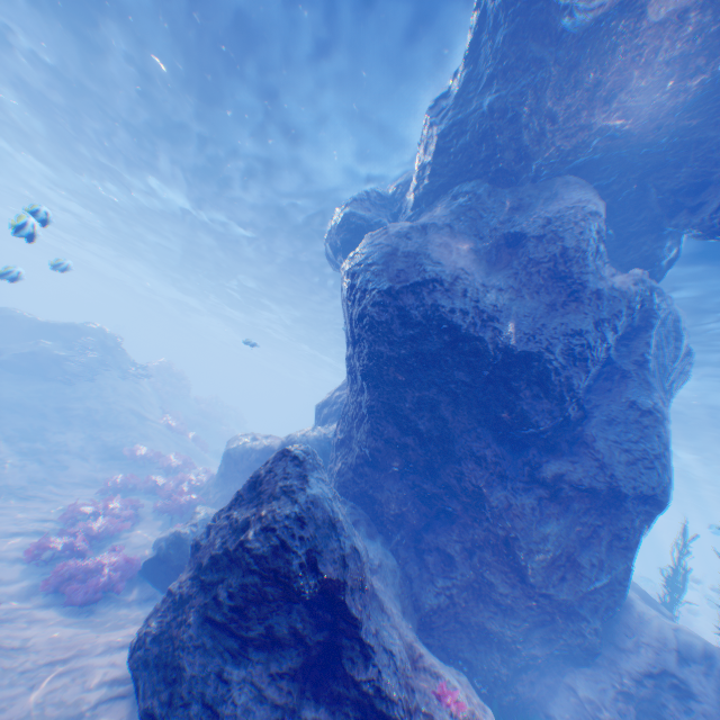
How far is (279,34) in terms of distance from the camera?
9.28 m

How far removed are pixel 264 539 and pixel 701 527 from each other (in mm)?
82349

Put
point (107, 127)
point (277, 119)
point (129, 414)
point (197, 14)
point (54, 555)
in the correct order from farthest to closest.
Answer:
1. point (129, 414)
2. point (107, 127)
3. point (277, 119)
4. point (197, 14)
5. point (54, 555)

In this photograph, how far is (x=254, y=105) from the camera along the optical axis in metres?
11.8

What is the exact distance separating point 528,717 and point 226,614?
243 inches

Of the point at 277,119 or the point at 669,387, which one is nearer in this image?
the point at 669,387

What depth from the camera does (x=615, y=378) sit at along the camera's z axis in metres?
7.32

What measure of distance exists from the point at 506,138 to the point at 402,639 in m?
8.68

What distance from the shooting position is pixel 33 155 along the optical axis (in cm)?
2227

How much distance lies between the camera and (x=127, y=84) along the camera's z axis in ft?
43.2

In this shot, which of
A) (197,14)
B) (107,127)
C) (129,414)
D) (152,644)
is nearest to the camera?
(152,644)

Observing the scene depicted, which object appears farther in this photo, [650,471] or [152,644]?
[650,471]

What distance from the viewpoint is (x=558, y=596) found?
6316 mm

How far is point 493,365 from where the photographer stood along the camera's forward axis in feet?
21.2

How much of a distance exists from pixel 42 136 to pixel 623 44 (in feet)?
86.7

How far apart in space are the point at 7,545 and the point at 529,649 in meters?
12.4

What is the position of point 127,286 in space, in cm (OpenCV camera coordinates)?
(-3418, -1084, 5297)

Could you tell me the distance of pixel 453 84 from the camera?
24.9ft

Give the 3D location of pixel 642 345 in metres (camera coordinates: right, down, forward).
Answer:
(5.73, -0.28, 7.29)

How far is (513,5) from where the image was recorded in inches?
235

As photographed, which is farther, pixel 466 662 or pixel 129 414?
pixel 129 414

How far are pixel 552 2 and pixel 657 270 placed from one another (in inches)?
224

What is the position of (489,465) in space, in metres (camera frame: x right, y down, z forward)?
(2.42, 1.96, 6.71)
